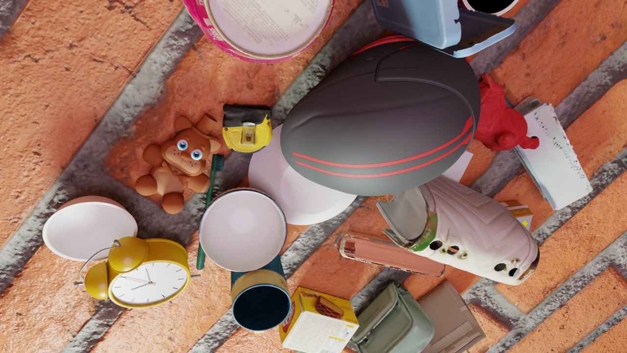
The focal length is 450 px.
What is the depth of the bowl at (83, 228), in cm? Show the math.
Opposite edges: (46, 246), (123, 208)
Actual span parallel to the image plane: about 11.4 cm
Apparent span = sqrt((123 - 46)^2 + (246 - 208)^2) = 86 px
Depth = focal length * actual span / apparent span = 450 * 11.4 / 86 = 59.7 cm
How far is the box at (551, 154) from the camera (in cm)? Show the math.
Opposite edges: (521, 100), (572, 203)
Actual span parallel to the image plane: about 17.8 cm
Apparent span = sqrt((572 - 521)^2 + (203 - 100)^2) = 115 px
Depth = focal length * actual span / apparent span = 450 * 17.8 / 115 = 69.7 cm
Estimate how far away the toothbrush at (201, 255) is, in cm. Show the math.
Opposite edges: (219, 154), (201, 269)
Actual span parallel to the image plane: about 16.7 cm
Apparent span = sqrt((219 - 201)^2 + (269 - 154)^2) = 116 px
Depth = focal length * actual span / apparent span = 450 * 16.7 / 116 = 64.8 cm
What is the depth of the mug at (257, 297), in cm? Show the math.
Opposite edges: (276, 256), (276, 326)
Actual span parallel to the image plane: about 10.4 cm
Apparent span = 326 - 256 = 70 px
Depth = focal length * actual span / apparent span = 450 * 10.4 / 70 = 66.9 cm
